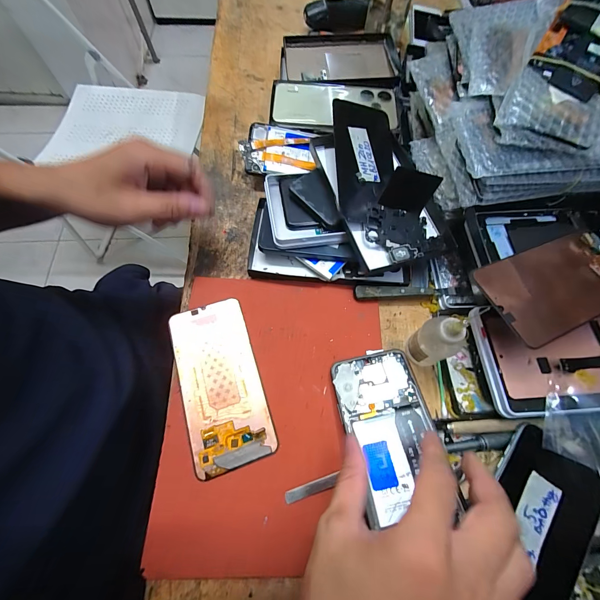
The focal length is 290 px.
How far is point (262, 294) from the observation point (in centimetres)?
32.4

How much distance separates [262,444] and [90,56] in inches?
41.99

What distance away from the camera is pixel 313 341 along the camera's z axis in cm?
30.5

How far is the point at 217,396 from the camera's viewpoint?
0.282m

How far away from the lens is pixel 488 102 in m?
0.247

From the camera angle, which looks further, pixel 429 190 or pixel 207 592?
pixel 429 190

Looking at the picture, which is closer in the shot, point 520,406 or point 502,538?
point 502,538

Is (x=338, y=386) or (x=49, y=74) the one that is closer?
(x=338, y=386)

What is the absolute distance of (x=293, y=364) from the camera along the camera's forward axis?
11.66 inches

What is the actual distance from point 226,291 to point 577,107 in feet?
1.120

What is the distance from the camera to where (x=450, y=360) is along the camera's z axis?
0.298 meters

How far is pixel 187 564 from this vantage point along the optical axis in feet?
0.769

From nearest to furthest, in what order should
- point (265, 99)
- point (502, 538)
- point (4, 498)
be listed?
point (502, 538) < point (4, 498) < point (265, 99)

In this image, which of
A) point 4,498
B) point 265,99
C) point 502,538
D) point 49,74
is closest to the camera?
point 502,538

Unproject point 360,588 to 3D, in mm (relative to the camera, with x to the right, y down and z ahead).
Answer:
(30, 142, 147)

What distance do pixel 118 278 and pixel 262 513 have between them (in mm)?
403

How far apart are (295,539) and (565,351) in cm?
28.2

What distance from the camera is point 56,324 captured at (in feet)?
1.082

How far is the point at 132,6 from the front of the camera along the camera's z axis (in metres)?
1.312

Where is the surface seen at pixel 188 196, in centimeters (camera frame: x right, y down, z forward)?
(-10.1, -9.5, 26.9)

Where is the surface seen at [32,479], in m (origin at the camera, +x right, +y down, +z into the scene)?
(-0.218, 0.146, 0.252)

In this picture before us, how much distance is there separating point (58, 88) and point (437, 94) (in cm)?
164.0

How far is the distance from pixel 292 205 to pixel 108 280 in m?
0.335
